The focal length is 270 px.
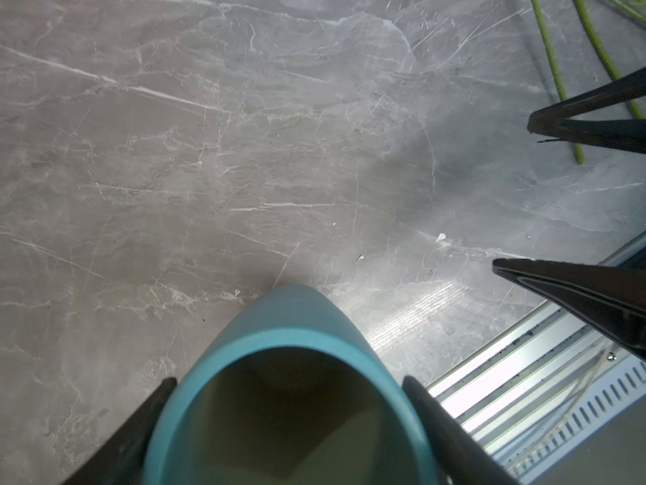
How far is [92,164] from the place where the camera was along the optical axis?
29.7 centimetres

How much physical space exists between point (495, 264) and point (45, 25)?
54.7 cm

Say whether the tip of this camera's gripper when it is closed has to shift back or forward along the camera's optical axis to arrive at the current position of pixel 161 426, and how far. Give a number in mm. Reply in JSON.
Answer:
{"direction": "back", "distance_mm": 27}

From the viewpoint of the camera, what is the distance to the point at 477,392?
33.9cm

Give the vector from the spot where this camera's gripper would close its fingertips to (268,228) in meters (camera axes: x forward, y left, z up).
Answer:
(0.224, 0.054, 0.065)

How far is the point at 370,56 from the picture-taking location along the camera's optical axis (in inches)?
13.84

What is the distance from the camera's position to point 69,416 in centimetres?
27.5

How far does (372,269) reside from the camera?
0.330m

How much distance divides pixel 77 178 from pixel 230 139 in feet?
0.624

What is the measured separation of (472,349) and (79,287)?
18.11 inches

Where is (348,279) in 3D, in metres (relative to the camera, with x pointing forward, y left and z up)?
(0.326, -0.027, -0.040)

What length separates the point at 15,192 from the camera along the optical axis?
0.283 meters

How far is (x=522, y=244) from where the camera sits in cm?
35.6

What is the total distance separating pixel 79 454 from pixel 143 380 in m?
0.099

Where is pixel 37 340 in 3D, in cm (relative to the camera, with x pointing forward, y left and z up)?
(27.5, 32.7, -10.5)

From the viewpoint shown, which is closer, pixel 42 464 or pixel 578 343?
pixel 42 464

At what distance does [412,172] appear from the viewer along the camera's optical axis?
0.346m

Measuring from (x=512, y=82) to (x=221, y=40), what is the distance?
1.220ft

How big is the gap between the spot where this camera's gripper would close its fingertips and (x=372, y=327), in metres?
0.244

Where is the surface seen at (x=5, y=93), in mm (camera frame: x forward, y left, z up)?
(290, 397, 174)

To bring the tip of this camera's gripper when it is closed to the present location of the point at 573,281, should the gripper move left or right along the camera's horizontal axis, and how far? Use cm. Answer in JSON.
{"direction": "right", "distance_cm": 12.9}

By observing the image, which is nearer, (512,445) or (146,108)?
(146,108)

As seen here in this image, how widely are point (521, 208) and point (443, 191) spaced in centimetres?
9.5

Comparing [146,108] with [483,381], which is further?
[483,381]

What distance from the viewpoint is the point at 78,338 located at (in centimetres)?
28.1
